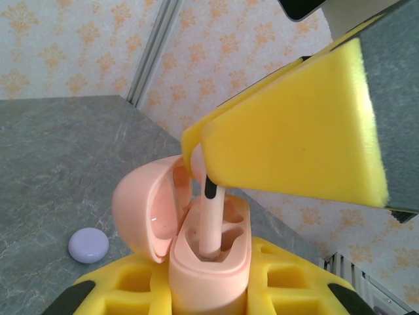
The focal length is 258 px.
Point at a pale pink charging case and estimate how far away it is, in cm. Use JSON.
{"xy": [209, 269], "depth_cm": 5.7}
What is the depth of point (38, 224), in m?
0.340
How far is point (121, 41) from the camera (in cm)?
66.6
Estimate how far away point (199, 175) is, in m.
0.072
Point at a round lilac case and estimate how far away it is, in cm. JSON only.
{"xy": [87, 245], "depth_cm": 33.0}
